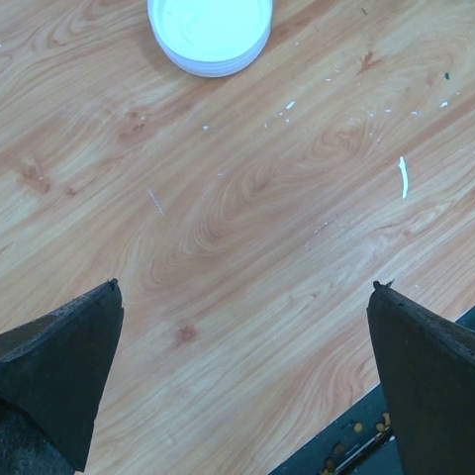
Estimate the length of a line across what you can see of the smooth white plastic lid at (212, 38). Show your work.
Physical span ≈ 8.4 cm
Endpoints: (155, 38), (267, 38)
Apparent span = 267 − 155 = 112 px
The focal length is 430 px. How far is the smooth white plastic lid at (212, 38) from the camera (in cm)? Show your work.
Distance = focal length × physical span ÷ apparent span = 430 × 8.4 ÷ 112 = 32.2 cm
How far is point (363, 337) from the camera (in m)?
0.319
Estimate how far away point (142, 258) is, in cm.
32.5
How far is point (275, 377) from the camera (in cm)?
31.4
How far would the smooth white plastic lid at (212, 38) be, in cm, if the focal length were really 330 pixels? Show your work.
Distance = focal length × physical span ÷ apparent span = 330 × 8.4 ÷ 112 = 24.8 cm
